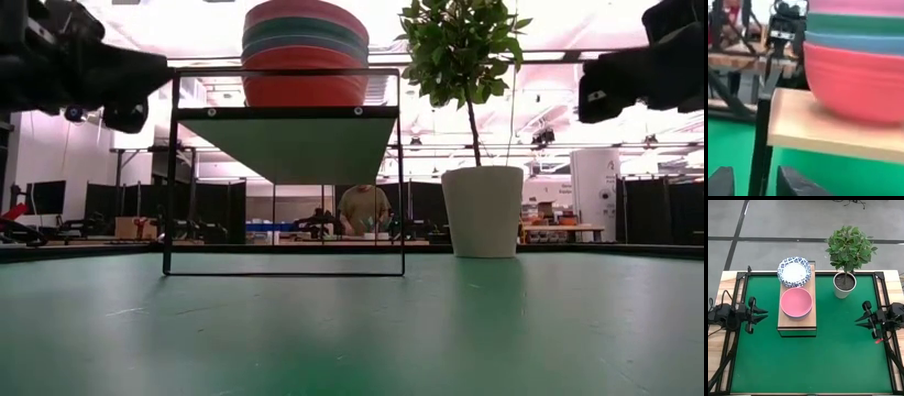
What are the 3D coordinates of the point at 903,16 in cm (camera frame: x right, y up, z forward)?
(7.5, 6.4, 30.6)

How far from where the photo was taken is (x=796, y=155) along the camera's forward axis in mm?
643

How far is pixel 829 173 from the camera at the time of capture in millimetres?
587

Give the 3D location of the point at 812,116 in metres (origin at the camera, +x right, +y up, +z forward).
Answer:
(0.005, -0.020, 0.361)

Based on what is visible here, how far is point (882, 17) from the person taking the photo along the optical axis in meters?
0.305

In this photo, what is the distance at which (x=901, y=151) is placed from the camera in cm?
30.2

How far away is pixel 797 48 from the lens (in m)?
0.581

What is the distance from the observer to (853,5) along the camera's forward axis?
313 mm

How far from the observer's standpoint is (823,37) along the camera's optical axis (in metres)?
0.326

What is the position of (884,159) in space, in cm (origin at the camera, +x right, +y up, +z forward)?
(6.3, -5.2, 30.3)

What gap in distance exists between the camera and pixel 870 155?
302mm

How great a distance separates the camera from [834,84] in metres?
0.330
